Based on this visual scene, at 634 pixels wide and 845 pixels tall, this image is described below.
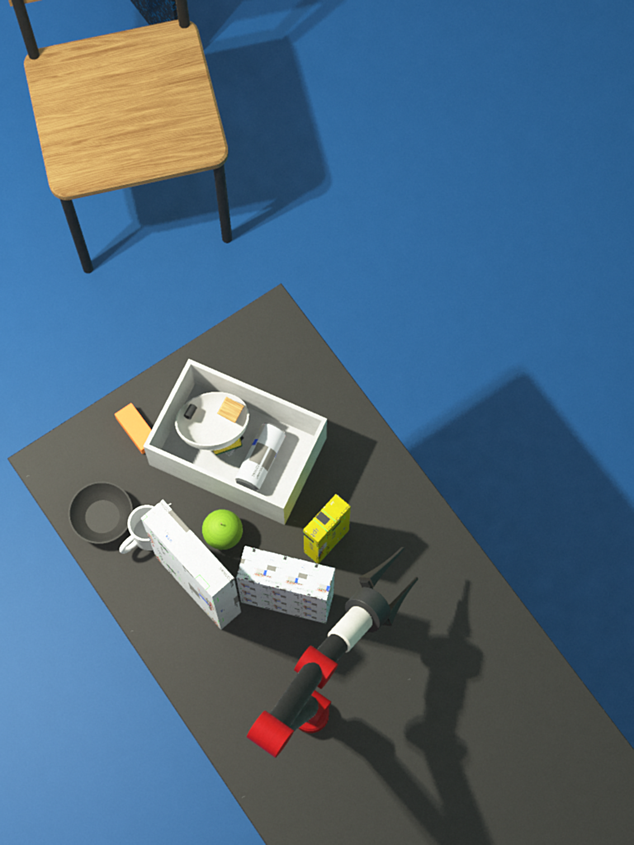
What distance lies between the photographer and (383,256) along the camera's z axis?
4266 mm

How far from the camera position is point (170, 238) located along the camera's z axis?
4.282m

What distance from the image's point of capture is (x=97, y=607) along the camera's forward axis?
3954 mm

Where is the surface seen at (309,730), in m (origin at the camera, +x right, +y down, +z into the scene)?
(-0.013, 0.581, 3.001)

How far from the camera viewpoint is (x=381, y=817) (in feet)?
9.780

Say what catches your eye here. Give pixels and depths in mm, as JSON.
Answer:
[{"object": "bowl", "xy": [100, 512], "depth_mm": 3168}]

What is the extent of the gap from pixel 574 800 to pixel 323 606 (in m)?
0.598

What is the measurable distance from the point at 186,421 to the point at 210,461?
9.7 centimetres

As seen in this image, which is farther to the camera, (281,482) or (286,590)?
(281,482)

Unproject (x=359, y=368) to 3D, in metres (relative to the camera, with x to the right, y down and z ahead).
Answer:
(0.111, -0.141, 4.161)

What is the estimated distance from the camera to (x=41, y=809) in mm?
3795

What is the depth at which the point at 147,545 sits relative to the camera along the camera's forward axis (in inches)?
122.58

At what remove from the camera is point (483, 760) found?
9.893 feet

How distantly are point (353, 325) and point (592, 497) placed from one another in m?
0.765

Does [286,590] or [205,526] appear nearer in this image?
[286,590]

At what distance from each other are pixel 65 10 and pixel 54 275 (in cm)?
82.0

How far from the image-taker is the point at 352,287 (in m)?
4.236

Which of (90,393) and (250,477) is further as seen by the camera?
(90,393)
